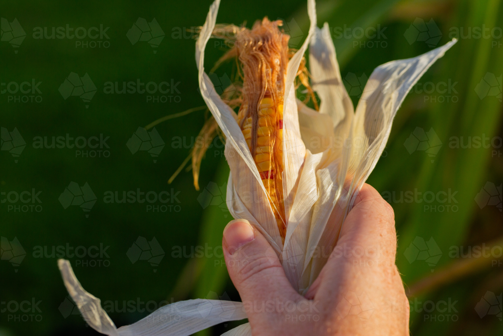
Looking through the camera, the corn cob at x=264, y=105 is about 24.8 cm away.
